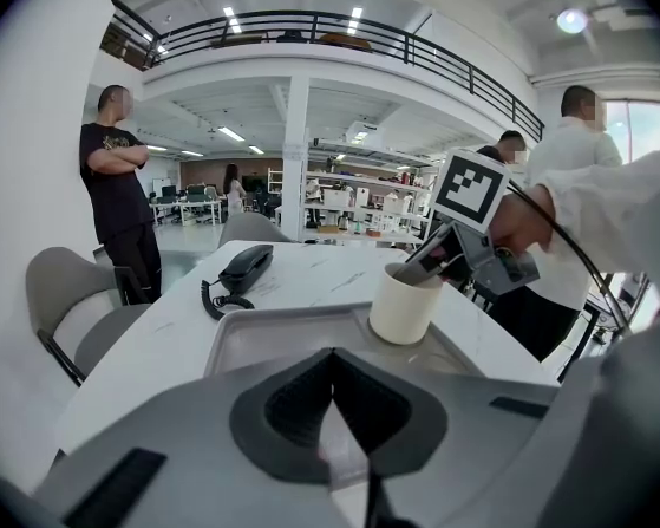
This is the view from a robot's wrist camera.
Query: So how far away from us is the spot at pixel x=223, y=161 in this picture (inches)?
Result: Roughly 181.6 in from the viewpoint.
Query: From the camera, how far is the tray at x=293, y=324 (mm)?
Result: Depth: 256 mm.
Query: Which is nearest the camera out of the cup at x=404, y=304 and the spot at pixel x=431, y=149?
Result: Going with the cup at x=404, y=304.
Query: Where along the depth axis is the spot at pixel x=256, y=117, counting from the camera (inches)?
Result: Roughly 124.4 in from the viewpoint.
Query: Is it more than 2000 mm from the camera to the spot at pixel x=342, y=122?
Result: Yes.
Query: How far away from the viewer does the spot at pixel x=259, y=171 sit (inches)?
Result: That's 193.5 in.
